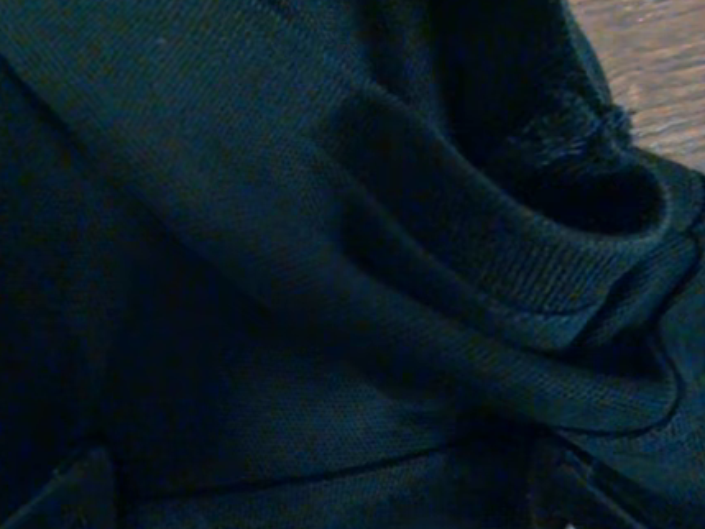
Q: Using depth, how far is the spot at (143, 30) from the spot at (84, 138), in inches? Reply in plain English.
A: The spot at (143, 30) and the spot at (84, 138) are 0.8 inches apart.
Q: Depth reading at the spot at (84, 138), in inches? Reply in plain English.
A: By my estimate, the spot at (84, 138) is 3.4 inches from the camera.
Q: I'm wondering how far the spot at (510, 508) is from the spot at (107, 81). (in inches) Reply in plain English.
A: Between the spot at (107, 81) and the spot at (510, 508), the distance is 4.1 inches.
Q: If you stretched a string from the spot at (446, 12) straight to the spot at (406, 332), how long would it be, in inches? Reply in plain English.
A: The direct distance between the spot at (446, 12) and the spot at (406, 332) works out to 2.2 inches.
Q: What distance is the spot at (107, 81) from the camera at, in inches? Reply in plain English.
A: The distance between the lens and the spot at (107, 81) is 3.4 inches.
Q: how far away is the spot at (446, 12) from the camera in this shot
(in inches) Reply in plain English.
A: The depth at the spot at (446, 12) is 3.7 inches.
